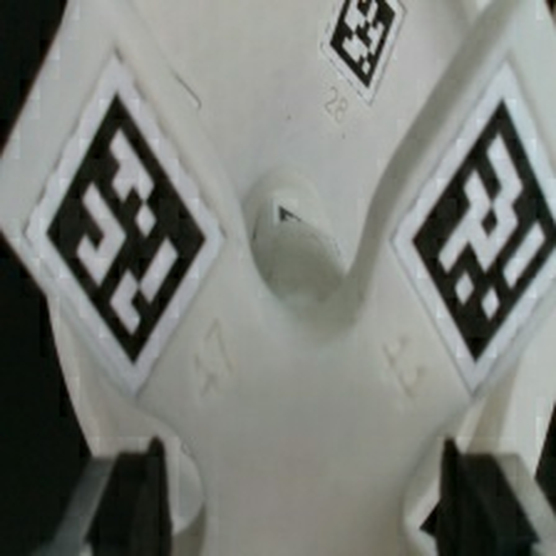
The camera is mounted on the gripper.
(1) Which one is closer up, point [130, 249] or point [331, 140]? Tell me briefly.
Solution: Depth-wise, of point [130, 249] and point [331, 140], the nearer is point [130, 249].
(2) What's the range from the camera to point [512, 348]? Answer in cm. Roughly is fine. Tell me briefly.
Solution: Along the camera's viewing axis, point [512, 348] is 7 cm out.
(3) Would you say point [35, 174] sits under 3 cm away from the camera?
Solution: no
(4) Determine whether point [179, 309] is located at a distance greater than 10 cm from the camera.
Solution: no
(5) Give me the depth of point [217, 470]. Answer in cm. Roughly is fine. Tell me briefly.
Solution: The distance from the camera to point [217, 470] is 8 cm.
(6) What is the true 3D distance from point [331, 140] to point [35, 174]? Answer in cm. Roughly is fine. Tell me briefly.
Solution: Taking depth into account, point [331, 140] and point [35, 174] are 13 cm apart.
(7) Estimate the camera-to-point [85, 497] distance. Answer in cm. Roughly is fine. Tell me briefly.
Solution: Point [85, 497] sits 7 cm from the camera.
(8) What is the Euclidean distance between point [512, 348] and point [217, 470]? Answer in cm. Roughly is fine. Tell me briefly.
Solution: distance from point [512, 348] to point [217, 470] is roughly 6 cm
